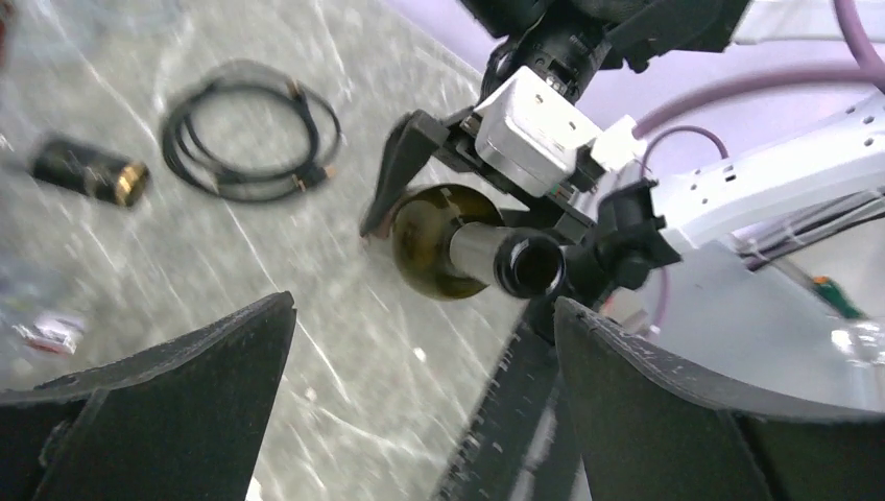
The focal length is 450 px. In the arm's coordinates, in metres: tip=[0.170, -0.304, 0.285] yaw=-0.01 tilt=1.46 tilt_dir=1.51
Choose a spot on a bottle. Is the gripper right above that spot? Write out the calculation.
Bottle: at (459, 253)
Where the gripper would land: (303, 440)
Gap right in the picture ≈ 0.035 m
Gap up in the picture ≈ 0.056 m
Picture right, in the arm's axes = (cos(yaw), sin(yaw)) = (cos(-0.01), sin(-0.01)) = (1.000, -0.010)
Picture up, in the arm's axes = (-sin(yaw), cos(yaw)) = (0.010, 1.000)
Move = gap right · picture right + gap up · picture up = 0.035 · (1.000, -0.010) + 0.056 · (0.010, 1.000) = (0.036, 0.056) m
New position = tip + move = (0.170, -0.304) + (0.036, 0.056) = (0.206, -0.248) m
Length of the move = √(0.036² + 0.056²) = 0.067 m
Lined up (within 0.02 m)? 0.067 ≥ 0.02, so no
